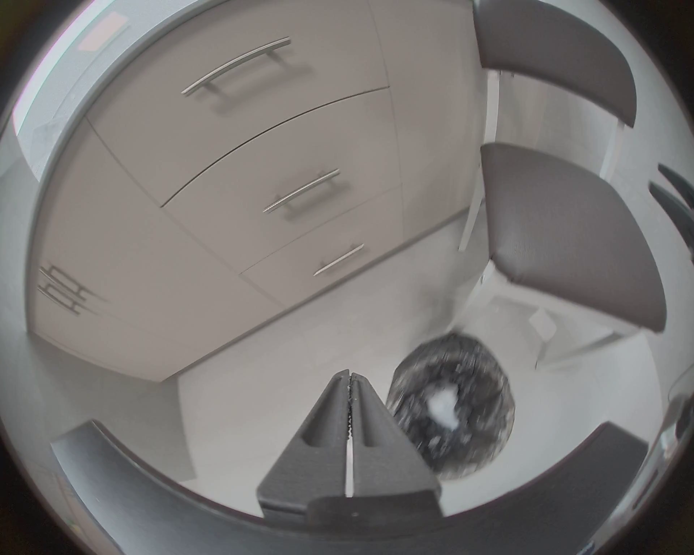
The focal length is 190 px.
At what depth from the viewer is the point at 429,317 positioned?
570 mm

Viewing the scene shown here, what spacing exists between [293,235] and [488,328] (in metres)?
0.631

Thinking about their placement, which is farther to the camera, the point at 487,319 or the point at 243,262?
the point at 487,319

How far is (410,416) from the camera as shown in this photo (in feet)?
0.881

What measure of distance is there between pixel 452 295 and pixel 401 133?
509 mm

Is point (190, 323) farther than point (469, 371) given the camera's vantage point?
Yes

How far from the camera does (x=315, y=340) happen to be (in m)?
0.634

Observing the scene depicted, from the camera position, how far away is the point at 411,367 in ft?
0.968

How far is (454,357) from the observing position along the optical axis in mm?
286

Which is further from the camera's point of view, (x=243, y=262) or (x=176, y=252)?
(x=243, y=262)

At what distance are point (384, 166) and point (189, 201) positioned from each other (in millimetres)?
387

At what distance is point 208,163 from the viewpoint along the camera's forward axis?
221mm

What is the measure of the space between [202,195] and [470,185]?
2.437ft

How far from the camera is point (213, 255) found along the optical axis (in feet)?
1.120

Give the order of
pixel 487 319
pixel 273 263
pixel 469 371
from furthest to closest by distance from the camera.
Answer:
pixel 487 319 > pixel 273 263 > pixel 469 371

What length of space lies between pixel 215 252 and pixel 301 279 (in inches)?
9.55

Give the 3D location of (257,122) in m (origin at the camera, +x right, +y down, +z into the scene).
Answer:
(-0.134, -0.233, 0.213)

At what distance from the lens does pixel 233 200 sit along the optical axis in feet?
0.940

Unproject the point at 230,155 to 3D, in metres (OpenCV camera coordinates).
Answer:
(-0.181, -0.191, 0.230)

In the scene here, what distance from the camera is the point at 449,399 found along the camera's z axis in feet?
1.121

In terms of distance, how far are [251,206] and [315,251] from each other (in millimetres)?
198

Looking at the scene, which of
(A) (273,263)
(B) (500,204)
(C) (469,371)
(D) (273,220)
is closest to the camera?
(B) (500,204)

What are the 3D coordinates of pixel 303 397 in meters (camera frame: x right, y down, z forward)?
(-0.139, 0.394, 0.540)
